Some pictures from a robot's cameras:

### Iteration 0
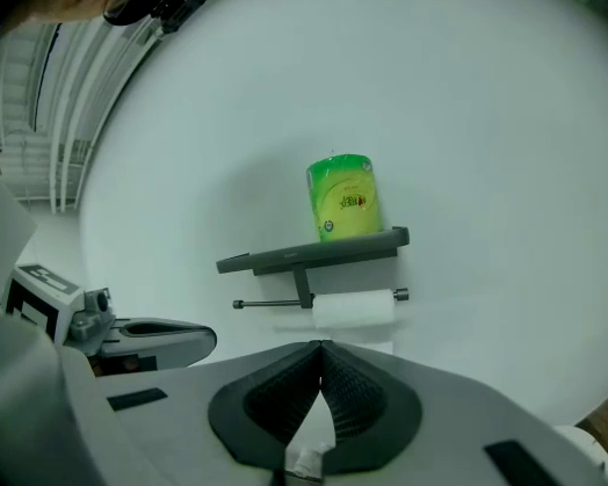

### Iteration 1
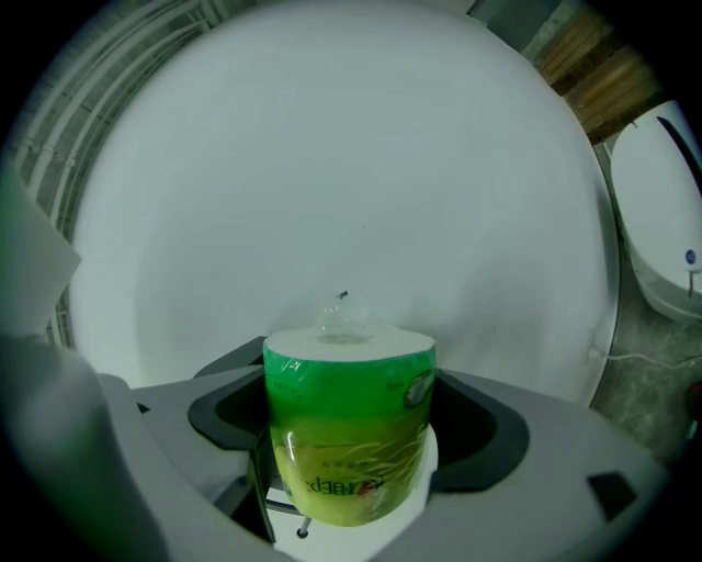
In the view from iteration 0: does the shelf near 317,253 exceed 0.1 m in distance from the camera Yes.
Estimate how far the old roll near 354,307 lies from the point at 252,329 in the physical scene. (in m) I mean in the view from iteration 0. 0.293 m.
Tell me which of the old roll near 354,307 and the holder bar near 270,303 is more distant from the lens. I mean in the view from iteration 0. The holder bar.
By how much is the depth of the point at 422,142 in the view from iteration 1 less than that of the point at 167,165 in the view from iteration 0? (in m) 0.332 m.
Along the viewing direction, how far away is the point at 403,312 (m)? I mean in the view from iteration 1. 0.144 m.
